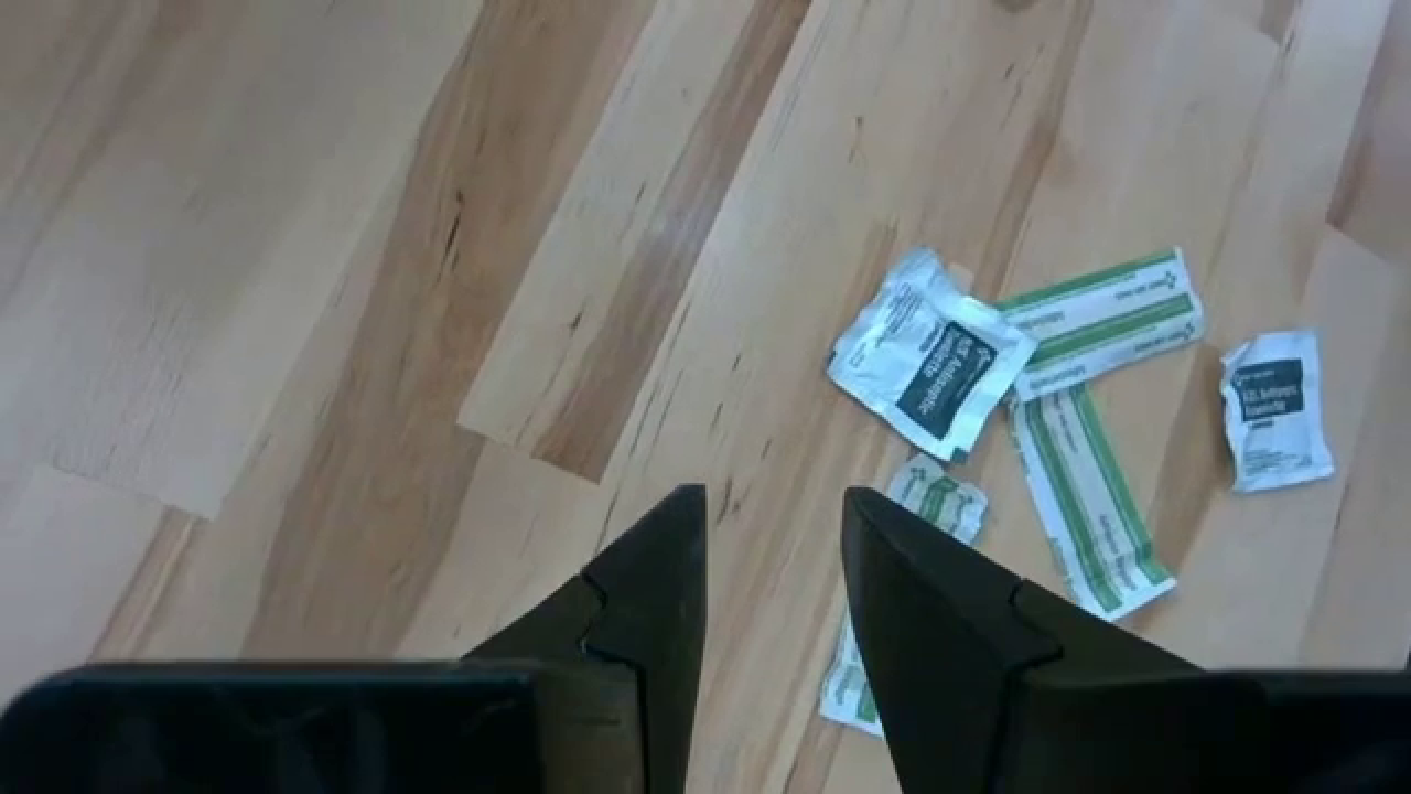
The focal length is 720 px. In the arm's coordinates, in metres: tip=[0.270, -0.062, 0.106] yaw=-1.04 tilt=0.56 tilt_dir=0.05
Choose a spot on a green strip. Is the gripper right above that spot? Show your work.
Green strip: pixel (1094, 279)
Spot straight below the gripper: (647, 516)
Offset right in the picture ≈ 0.156 m
Offset up in the picture ≈ 0.081 m
Picture right, in the arm's axes = (cos(yaw), sin(yaw)) = (cos(-1.04), sin(-1.04)) = (0.506, -0.862)
Picture up, in the arm's axes = (-sin(yaw), cos(yaw)) = (0.862, 0.506)
Move = offset right × picture right + offset up × picture up = 0.156 × (0.506, -0.862) + 0.081 × (0.862, 0.506) = (0.149, -0.093) m
Target = tip + move = (0.270, -0.062) + (0.149, -0.093) = (0.419, -0.155) m
Distance to move = √(0.149² + (-0.093)²) = 0.176 m
Lined up (within 0.02 m)? 0.176 ≥ 0.02, so no
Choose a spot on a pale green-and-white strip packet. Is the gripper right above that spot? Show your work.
Pale green-and-white strip packet: pixel (1094, 528)
Spot straight below the gripper: (647, 516)
Offset right in the picture ≈ 0.153 m
Offset up in the picture ≈ -0.005 m
Picture right, in the arm's axes = (cos(yaw), sin(yaw)) = (cos(-1.04), sin(-1.04)) = (0.506, -0.862)
Picture up, in the arm's axes = (-sin(yaw), cos(yaw)) = (0.862, 0.506)
Move = offset right × picture right + offset up × picture up = 0.153 × (0.506, -0.862) + (-0.005) × (0.862, 0.506) = (0.073, -0.134) m
Target = tip + move = (0.270, -0.062) + (0.073, -0.134) = (0.343, -0.196) m
Distance to move = √(0.073² + (-0.134)²) = 0.153 m
Lined up (within 0.02 m)? 0.153 ≥ 0.02, so no
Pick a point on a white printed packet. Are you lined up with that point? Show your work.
White printed packet: pixel (1271, 384)
Spot straight below the gripper: (647, 516)
Offset right in the picture ≈ 0.231 m
Offset up in the picture ≈ 0.045 m
Picture right, in the arm's axes = (cos(yaw), sin(yaw)) = (cos(-1.04), sin(-1.04)) = (0.506, -0.862)
Picture up, in the arm's axes = (-sin(yaw), cos(yaw)) = (0.862, 0.506)
Move = offset right × picture right + offset up × picture up = 0.231 × (0.506, -0.862) + 0.045 × (0.862, 0.506) = (0.156, -0.176) m
Target = tip + move = (0.270, -0.062) + (0.156, -0.176) = (0.426, -0.238) m
Distance to move = √(0.156² + (-0.176)²) = 0.235 m
Lined up (within 0.02 m)? 0.235 ≥ 0.02, so no
